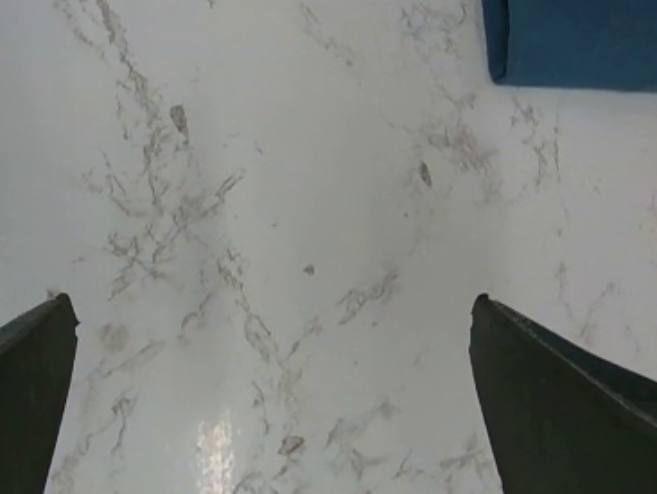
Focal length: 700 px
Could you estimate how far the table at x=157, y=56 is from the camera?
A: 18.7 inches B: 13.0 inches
B
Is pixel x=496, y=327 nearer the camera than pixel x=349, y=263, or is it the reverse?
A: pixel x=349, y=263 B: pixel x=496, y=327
B
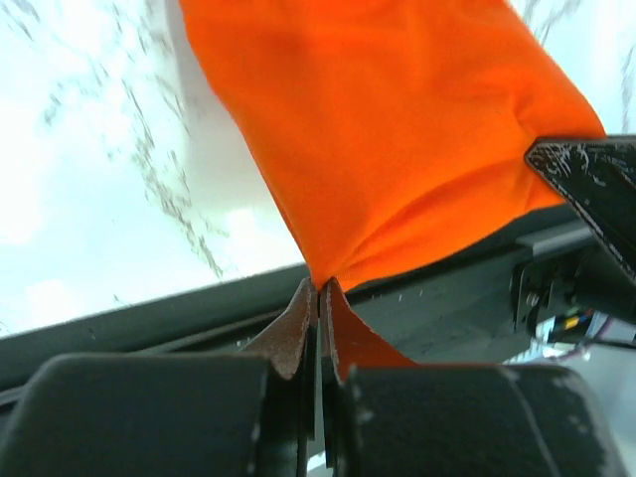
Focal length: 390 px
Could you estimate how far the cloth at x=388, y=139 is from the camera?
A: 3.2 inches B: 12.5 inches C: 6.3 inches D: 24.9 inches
C
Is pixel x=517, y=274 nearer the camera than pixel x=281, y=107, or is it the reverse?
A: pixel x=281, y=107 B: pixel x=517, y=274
A
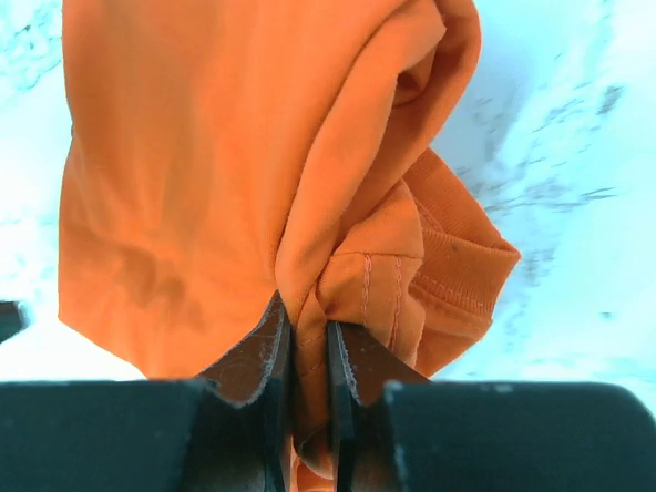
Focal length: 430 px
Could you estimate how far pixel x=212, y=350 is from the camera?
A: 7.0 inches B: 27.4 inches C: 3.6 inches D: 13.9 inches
A
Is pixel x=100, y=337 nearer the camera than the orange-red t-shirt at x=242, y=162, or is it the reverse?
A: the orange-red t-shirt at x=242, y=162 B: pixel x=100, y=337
A
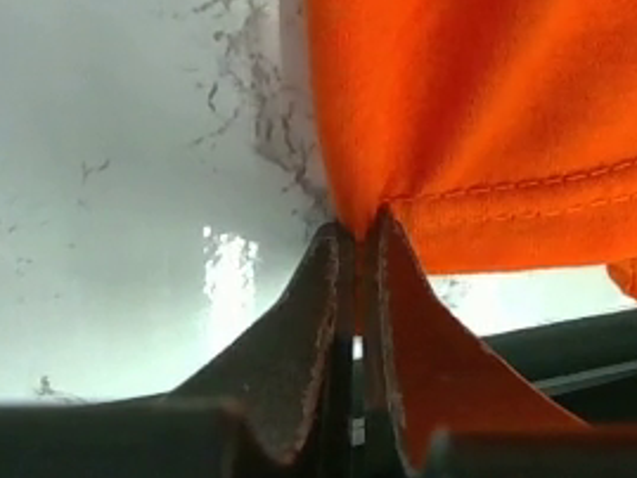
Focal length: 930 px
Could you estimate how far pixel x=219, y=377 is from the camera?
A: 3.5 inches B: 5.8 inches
A
